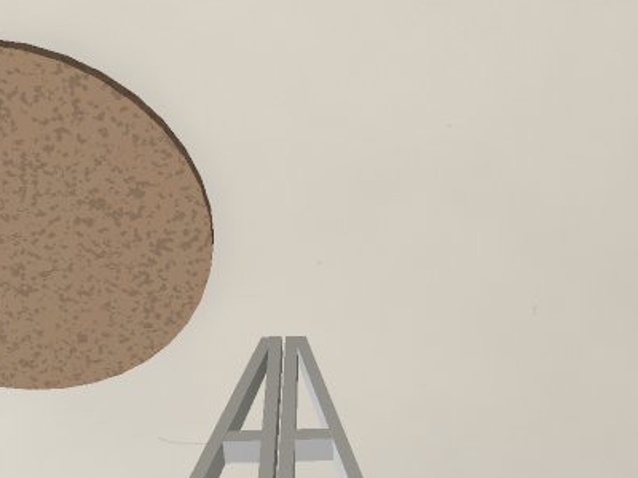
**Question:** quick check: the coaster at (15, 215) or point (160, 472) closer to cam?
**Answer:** Closer: the coaster at (15, 215)

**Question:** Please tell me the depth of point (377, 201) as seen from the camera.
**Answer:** 209 mm, roughly.

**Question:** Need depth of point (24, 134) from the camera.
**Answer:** I'd estimate 194 mm.

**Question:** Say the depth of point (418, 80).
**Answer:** Maybe 192 mm.

